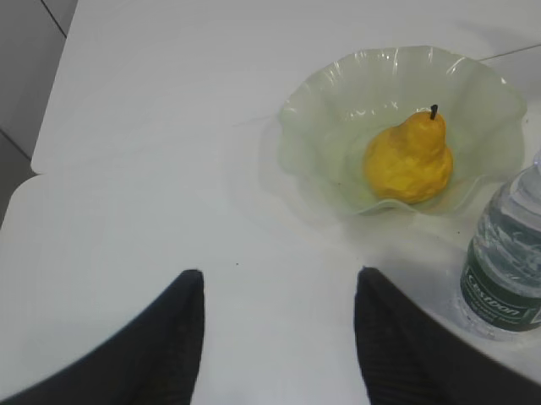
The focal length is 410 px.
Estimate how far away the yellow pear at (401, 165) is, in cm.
32.4
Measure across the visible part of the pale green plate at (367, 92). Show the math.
True span ≈ 20.6 cm
Edges: (283, 128), (521, 131)
Span in pixels = √((521 - 283)² + (131 - 128)²) = 238 px
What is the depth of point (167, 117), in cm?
53.3
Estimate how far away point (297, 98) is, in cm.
43.0
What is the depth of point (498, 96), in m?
0.38
